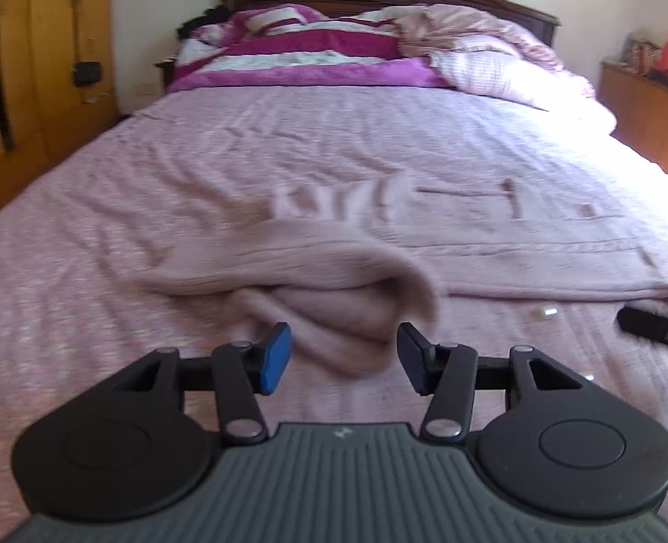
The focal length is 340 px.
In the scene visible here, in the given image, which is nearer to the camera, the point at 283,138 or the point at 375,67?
the point at 283,138

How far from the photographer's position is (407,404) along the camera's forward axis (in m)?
0.187

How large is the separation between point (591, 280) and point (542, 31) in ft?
7.382

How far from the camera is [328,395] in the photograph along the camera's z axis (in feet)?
0.627

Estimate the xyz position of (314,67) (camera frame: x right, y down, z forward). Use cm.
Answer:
(-7.2, -71.1, 104.4)

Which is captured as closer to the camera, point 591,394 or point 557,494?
point 557,494

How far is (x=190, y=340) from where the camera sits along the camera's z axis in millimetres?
216

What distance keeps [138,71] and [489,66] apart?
7.543 feet

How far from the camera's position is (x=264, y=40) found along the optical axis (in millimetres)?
1373

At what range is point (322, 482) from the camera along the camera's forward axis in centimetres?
5.1

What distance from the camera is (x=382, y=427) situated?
65 millimetres

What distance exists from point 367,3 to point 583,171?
1716 millimetres

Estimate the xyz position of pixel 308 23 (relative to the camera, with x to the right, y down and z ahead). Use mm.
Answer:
(-140, -1261, 1409)

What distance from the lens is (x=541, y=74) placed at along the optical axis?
1019mm

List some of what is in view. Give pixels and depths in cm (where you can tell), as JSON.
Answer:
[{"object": "pink bedspread", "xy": [110, 286], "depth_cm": 25.1}, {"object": "pale pink knit garment", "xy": [319, 280], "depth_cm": 21.1}, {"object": "wooden wardrobe", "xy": [26, 70]}, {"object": "low cabinet", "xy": [651, 102]}, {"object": "pink quilt", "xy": [513, 70], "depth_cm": 100.0}]

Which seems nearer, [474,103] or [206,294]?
[206,294]

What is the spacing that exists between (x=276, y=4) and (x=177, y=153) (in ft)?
5.660

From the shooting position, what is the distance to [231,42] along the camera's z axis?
58.83 inches
